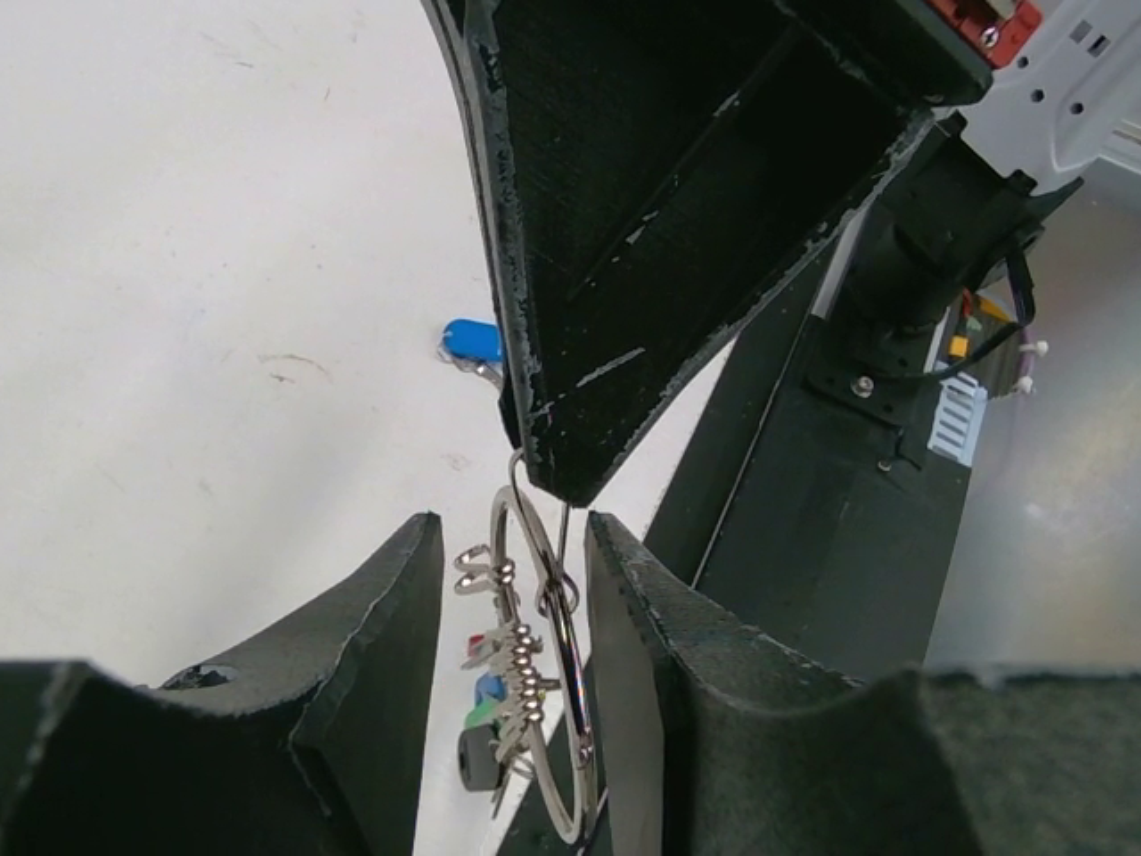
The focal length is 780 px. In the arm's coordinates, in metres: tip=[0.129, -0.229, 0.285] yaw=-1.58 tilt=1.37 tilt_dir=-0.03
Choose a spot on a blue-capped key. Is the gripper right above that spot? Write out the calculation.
Blue-capped key: pixel (473, 337)
Where the gripper would land: (518, 532)
Error right in the picture: about -0.005 m
Error up in the picture: about 0.223 m
Picture right, in the arm's axes = (cos(yaw), sin(yaw)) = (cos(-1.58), sin(-1.58)) = (-0.009, -1.000)
Picture up, in the arm's axes = (-sin(yaw), cos(yaw)) = (1.000, -0.009)
Move = error right * picture right + error up * picture up = -0.005 * (-0.009, -1.000) + 0.223 * (1.000, -0.009) = (0.223, 0.003) m
New position = tip + move = (0.129, -0.229) + (0.223, 0.003) = (0.352, -0.226) m
Length of the move = sqrt(0.223^2 + 0.003^2) = 0.223 m
Lined up (within 0.02 m)? 0.223 >= 0.02, so no
